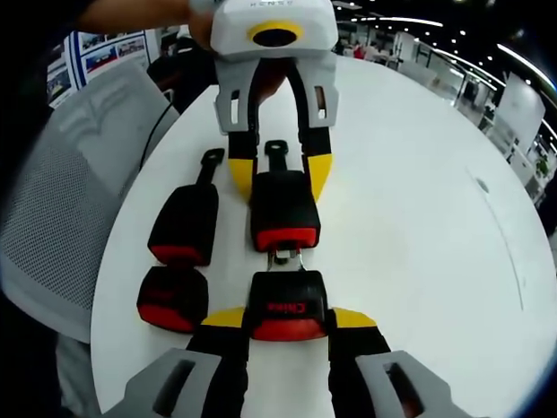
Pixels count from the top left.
Q: How much further from the lens than the spot at (317, 300) is the spot at (377, 84)? [millimetres] A rough figure will do.
A: 414 mm.
Q: How much further from the lens than the spot at (378, 309) is the spot at (242, 213)? [millimetres] A rough figure will do.
A: 59 mm.
Q: How much further from the lens than the spot at (326, 70) is the spot at (437, 197)? [millimetres] A rough figure will do.
A: 75 mm.
Q: Tell me how far into the scene the spot at (195, 266) sits, measured from the camera. [millimetres] A rough figure will do.
A: 147 mm.
